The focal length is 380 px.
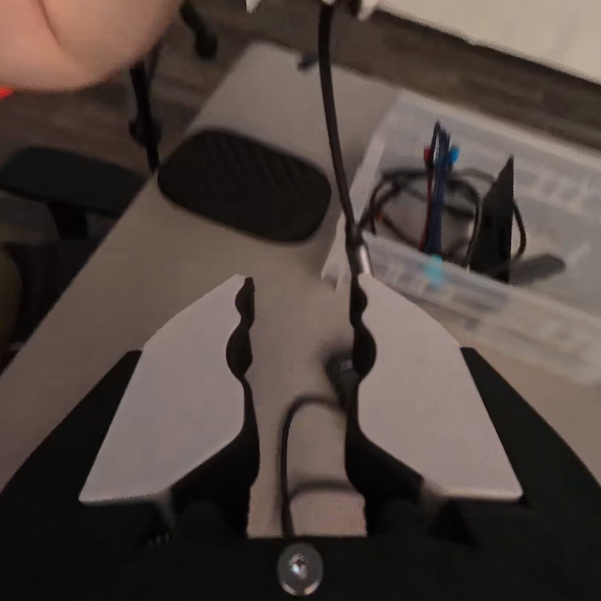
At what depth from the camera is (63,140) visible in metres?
1.415

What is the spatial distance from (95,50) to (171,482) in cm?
36.0

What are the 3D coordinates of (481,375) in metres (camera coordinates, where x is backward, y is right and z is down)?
(-0.086, 0.041, 0.017)

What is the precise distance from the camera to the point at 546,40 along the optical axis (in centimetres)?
225.3

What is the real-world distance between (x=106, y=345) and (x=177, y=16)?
7.530 ft

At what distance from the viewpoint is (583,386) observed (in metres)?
0.373

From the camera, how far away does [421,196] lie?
0.447 metres

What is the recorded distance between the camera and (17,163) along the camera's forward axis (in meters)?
0.555

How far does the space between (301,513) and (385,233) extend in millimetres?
297

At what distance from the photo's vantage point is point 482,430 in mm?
73

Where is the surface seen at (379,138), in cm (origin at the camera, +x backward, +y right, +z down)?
(-44.4, 9.3, -18.8)

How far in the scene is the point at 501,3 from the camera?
218.0 centimetres

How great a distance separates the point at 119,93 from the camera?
1.600 m

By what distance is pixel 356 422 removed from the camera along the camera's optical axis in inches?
2.95

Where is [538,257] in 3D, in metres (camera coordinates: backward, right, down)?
(-0.432, 0.273, -0.048)
